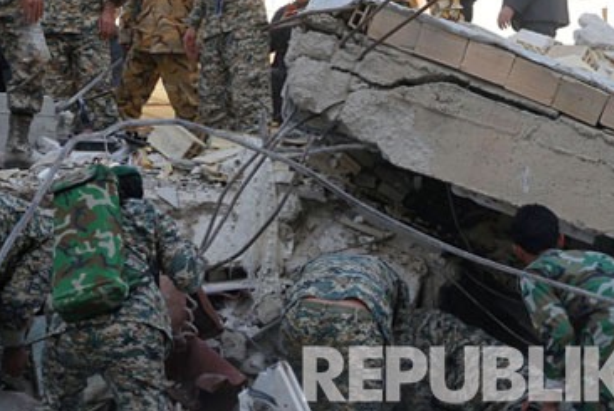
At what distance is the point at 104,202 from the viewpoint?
6.26 metres

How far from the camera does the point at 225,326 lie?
26.3 ft

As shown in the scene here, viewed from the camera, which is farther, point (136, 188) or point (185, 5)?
point (185, 5)

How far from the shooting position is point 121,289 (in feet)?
20.3

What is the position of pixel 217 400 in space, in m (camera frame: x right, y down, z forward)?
(-0.42, 0.91, 7.46)

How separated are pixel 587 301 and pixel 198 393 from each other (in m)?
1.88

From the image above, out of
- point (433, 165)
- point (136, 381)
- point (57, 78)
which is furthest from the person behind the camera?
point (57, 78)

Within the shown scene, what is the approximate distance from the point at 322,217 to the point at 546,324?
81.0 inches

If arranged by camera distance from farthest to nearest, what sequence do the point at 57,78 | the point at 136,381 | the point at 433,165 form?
the point at 57,78 → the point at 433,165 → the point at 136,381

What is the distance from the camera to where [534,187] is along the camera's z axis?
305 inches

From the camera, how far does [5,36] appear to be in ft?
28.2

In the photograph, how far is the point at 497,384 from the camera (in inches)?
303

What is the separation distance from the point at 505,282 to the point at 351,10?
1645 millimetres

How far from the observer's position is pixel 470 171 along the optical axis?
780cm

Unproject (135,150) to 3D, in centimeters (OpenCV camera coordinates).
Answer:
(-106, -34, 976)

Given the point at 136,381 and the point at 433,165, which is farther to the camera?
the point at 433,165

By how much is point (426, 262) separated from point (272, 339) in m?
0.93

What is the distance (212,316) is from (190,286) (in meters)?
0.98

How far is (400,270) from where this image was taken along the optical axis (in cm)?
812

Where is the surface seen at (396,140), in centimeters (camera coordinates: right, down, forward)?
(44, -32, 783)

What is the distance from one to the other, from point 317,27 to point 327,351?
1804mm

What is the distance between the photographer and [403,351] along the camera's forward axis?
24.4ft

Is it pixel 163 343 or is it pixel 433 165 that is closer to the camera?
pixel 163 343
